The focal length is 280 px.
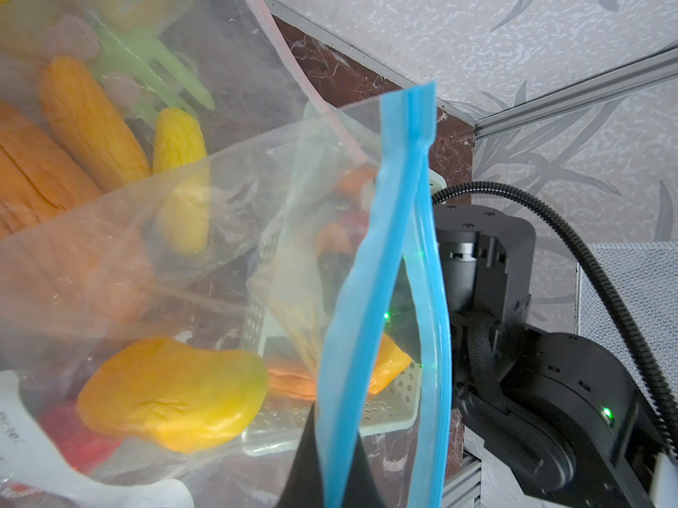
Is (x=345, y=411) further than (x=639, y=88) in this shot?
No

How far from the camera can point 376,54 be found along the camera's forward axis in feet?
1.579

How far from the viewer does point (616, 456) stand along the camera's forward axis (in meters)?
0.137

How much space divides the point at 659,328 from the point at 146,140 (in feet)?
2.436

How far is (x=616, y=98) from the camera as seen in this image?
51.6cm

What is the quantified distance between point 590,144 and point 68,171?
0.752 m

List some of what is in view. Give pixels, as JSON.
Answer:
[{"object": "yellow mango", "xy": [172, 392]}, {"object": "blue zipper strip", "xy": [384, 246]}]

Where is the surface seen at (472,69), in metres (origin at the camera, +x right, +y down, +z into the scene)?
(0.238, -0.310, 0.516)

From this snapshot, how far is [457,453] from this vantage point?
0.620 metres

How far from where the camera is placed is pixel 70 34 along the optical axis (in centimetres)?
23.6

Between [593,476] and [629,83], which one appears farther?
[629,83]

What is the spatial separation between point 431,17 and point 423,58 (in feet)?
0.257

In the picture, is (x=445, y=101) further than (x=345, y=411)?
Yes

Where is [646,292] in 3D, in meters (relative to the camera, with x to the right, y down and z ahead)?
(0.496, 0.058, 0.473)

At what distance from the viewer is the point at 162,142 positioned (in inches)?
9.69

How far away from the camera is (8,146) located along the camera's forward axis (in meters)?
0.147

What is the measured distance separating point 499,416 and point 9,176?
0.294 meters

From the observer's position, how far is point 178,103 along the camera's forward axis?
282 millimetres
